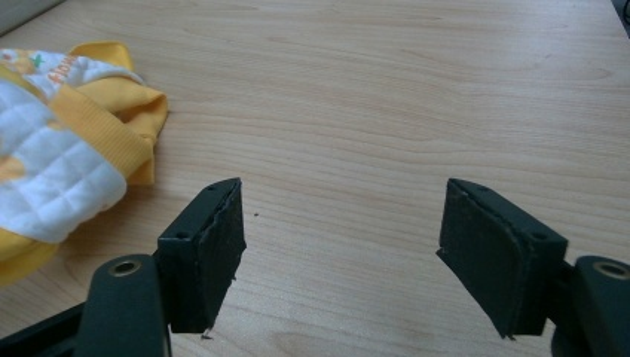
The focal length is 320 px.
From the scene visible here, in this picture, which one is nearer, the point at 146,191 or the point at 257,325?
the point at 257,325

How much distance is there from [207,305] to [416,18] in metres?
0.296

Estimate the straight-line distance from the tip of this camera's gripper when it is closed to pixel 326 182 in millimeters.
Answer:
68

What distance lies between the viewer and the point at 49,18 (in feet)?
1.160

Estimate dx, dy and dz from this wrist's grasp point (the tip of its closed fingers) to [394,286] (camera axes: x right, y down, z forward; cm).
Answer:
(2.6, 4.1, 2.9)

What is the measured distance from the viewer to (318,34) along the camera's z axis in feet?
0.921

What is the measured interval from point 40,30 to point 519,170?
1.497 feet

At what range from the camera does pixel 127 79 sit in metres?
0.210

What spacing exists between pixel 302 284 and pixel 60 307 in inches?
4.42

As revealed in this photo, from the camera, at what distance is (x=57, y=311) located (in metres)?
0.146

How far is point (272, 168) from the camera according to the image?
0.623ft

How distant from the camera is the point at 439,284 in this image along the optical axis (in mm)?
140

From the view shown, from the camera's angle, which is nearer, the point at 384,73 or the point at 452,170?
the point at 452,170

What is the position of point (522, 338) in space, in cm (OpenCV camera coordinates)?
(7.0, 5.4, 10.8)

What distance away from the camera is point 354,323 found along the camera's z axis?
13.3cm

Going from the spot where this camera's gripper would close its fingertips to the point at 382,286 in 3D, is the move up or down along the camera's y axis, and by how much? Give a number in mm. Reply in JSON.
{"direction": "down", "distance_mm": 41}

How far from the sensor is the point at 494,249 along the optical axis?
0.075 meters

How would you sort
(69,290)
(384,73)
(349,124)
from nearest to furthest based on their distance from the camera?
1. (69,290)
2. (349,124)
3. (384,73)

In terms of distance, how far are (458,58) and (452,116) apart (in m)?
0.068

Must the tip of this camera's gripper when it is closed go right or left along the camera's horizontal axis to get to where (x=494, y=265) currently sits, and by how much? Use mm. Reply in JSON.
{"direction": "right", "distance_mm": 34}

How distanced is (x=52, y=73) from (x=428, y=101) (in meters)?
0.228

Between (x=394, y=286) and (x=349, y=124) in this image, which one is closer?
(x=394, y=286)

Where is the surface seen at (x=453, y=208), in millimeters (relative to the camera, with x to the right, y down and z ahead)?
(41, 9, 94)

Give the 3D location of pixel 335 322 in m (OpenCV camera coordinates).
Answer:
(0.009, 0.060, 0.134)

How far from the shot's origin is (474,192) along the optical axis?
8.7 centimetres

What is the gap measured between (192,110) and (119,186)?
0.325 ft

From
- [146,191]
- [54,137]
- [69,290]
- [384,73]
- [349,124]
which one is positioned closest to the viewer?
[54,137]
